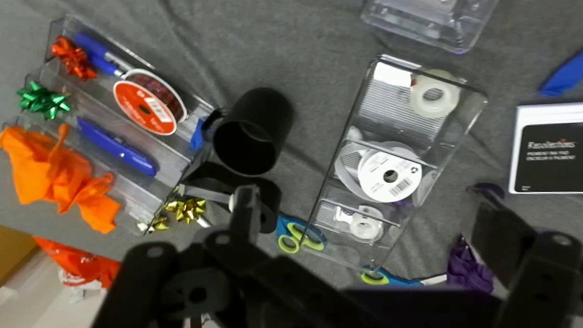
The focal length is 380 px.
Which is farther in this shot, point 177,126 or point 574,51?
point 177,126

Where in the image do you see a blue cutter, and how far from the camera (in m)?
(117, 146), 0.585 m

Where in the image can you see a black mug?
(255, 130)

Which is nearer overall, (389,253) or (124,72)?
(124,72)

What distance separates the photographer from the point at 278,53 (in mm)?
482

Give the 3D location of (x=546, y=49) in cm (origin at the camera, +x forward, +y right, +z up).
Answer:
(39.1, 26.3, 11.8)

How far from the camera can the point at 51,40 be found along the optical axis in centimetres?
54.4

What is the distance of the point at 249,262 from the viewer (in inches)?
4.09

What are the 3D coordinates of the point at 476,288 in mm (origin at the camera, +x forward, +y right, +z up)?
(567, 274, -185)

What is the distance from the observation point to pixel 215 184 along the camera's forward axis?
583 mm

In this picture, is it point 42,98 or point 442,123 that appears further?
point 42,98

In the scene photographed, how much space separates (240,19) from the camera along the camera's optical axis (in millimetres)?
470

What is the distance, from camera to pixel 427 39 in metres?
0.338

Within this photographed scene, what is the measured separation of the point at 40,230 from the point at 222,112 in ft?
2.055

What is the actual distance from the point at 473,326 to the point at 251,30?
448 millimetres

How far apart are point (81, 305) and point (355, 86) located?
6.467 ft

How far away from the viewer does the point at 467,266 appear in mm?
566

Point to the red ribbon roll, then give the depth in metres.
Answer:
(145, 108), 0.524 metres

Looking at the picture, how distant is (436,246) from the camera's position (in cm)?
59.0

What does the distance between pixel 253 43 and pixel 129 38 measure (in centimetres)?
18.0
